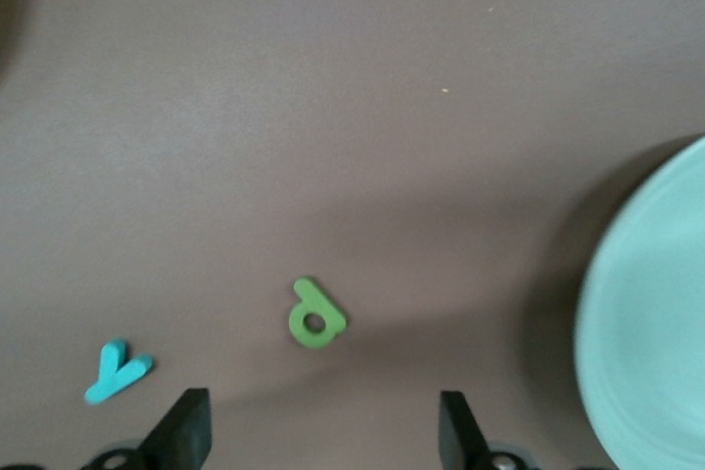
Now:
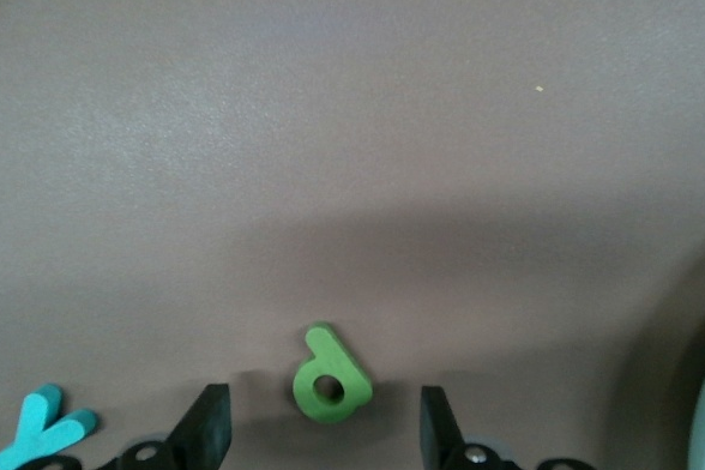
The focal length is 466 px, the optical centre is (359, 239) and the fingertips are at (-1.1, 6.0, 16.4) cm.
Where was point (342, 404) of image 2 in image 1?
[324, 332]
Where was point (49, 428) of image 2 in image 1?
[121, 369]
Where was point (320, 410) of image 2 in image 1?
[308, 338]
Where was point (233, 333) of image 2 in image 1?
[242, 288]
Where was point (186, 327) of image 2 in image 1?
[208, 288]
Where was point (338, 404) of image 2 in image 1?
[322, 333]
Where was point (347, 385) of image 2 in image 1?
[327, 319]
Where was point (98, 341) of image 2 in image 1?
[147, 304]
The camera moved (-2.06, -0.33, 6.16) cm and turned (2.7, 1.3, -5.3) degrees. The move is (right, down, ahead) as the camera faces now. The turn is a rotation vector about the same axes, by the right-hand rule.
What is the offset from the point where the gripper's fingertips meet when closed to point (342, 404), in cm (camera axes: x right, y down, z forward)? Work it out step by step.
In image 1: (324, 332)
Lens distortion: small
With the camera's turn undone = (324, 332) rotated by (-2.7, -1.3, 5.3) degrees = (303, 351)
Shift in y = 351 - 404 = -53 px
Pixels from centre = 351 - 239 = 112 px
Depth = (focal length · move down - pixels from centre · move ahead) / shift = (466 · (-0.33) - 112 · 6.16) / (-53) = (-153.78 - 689.92) / (-53) = -843.7 / (-53) = 15.9 cm
Right of the camera = (x - centre x) · depth / focal length = (342 - 359) · 15.9 / 466 = -0.6 cm
Down from the camera = (y - centre y) · depth / focal length = (404 - 239) · 15.9 / 466 = 5.6 cm
From the fingertips = (right, down, depth) - fingertips = (-0.6, 5.6, 15.9) - (-1.1, 6.0, 16.4) = (0.5, -0.4, -0.5) cm
Between the fingers? yes
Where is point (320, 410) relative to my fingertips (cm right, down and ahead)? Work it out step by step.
In image 1: (308, 338)
Lens distortion: small
With the camera's turn undone = (308, 338) rotated by (-2.7, -1.3, 5.3) degrees = (287, 356)
Shift in y = 356 - 410 = -54 px
Pixels from centre = 356 - 239 = 117 px
Depth = (focal length · move down - pixels from centre · move ahead) / shift = (466 · (-0.33) - 117 · 6.16) / (-54) = (-153.78 - 720.72) / (-54) = -874.5 / (-54) = 16.2 cm
Right of the camera = (x - centre x) · depth / focal length = (320 - 359) · 16.2 / 466 = -1.4 cm
Down from the camera = (y - centre y) · depth / focal length = (410 - 239) · 16.2 / 466 = 5.9 cm
From the fingertips = (right, down, depth) - fingertips = (-1.4, 5.9, 16.2) - (-1.1, 6.0, 16.4) = (-0.3, -0.1, -0.2) cm
Between the fingers? yes
